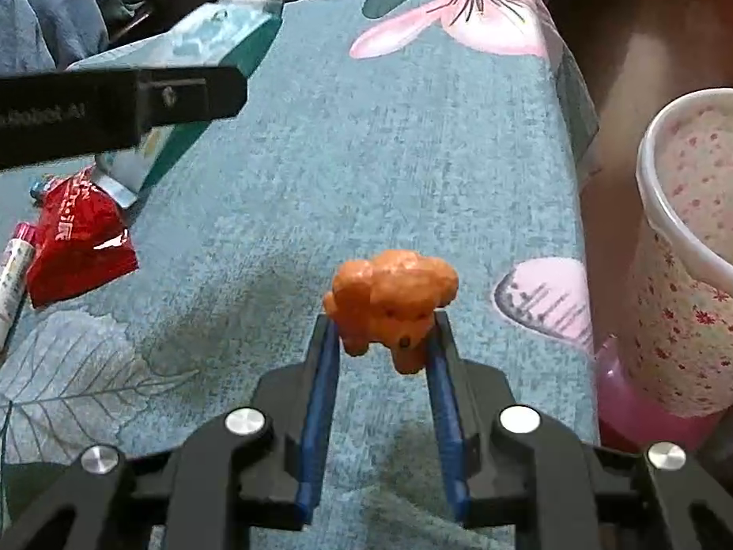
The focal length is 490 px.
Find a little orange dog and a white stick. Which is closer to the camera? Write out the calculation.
Little orange dog: pixel (391, 301), depth ≈ 9.9 cm
White stick: pixel (3, 285), depth ≈ 21.7 cm
Comparison: 9.9 < 21.7
Closer to the camera: little orange dog
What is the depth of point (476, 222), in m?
0.20
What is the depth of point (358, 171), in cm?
23.9
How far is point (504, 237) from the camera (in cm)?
19.0
